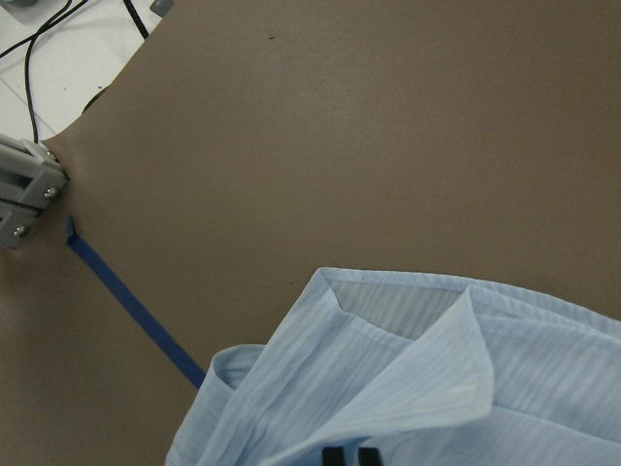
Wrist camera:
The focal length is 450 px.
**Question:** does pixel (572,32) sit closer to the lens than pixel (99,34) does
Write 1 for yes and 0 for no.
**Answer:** 1

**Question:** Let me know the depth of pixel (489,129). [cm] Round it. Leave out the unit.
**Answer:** 24

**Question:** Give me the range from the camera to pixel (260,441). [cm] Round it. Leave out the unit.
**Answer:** 24

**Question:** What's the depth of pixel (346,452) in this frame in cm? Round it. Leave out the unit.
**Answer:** 19

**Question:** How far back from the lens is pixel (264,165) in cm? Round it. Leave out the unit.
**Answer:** 28

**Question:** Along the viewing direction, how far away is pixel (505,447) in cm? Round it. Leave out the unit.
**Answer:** 21

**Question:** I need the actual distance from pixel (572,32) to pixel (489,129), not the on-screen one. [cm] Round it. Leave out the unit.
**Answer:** 7

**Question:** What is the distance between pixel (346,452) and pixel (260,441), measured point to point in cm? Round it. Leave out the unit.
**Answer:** 7

